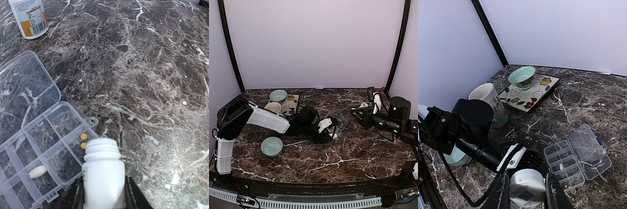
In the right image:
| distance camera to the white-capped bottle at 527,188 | 0.079 metres |
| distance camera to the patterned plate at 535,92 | 0.575 metres |
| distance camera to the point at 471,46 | 0.794 metres |
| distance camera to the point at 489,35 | 0.842 metres |
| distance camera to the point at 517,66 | 0.846 metres |
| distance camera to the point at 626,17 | 0.343 metres |
